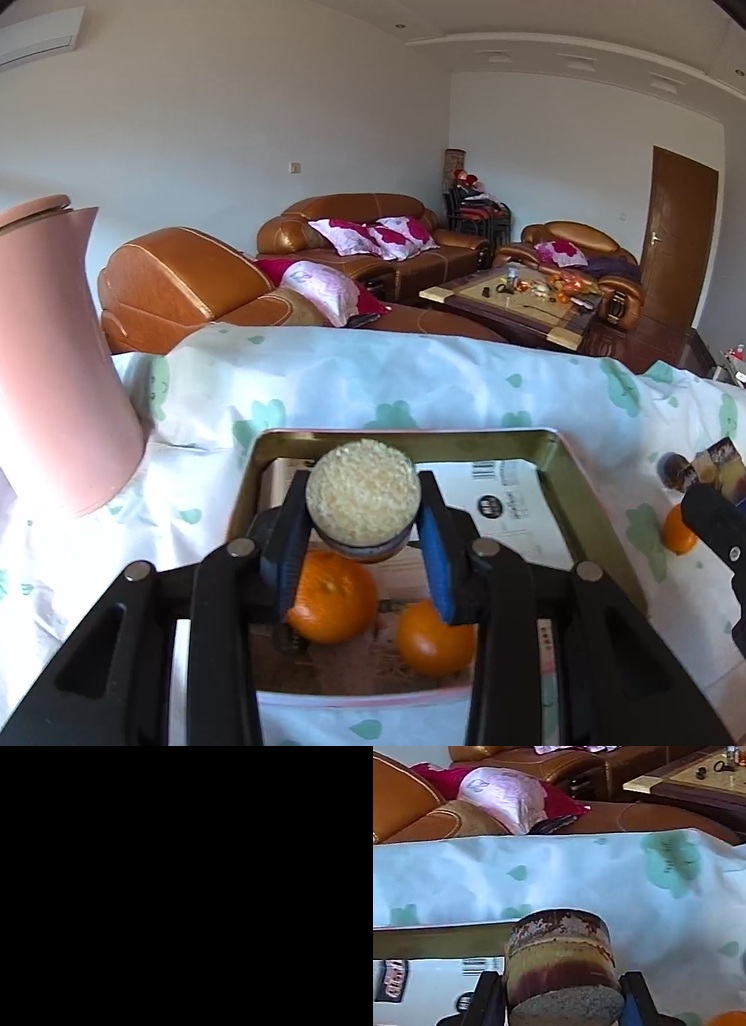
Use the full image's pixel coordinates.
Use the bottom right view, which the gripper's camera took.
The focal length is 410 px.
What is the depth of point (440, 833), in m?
1.07
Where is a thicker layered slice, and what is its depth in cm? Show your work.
Pixel: (560, 985)
Edge pixels: (504, 983), (615, 970)
Size in pixels = √((615 − 504)² + (983 − 970)²) = 112 px
Actual size ≈ 3.1 cm
Distance = focal length × actual size / size in pixels = 410 × 3.1 / 112 = 11.3 cm
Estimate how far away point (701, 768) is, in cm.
170.0
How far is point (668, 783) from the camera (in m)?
1.61
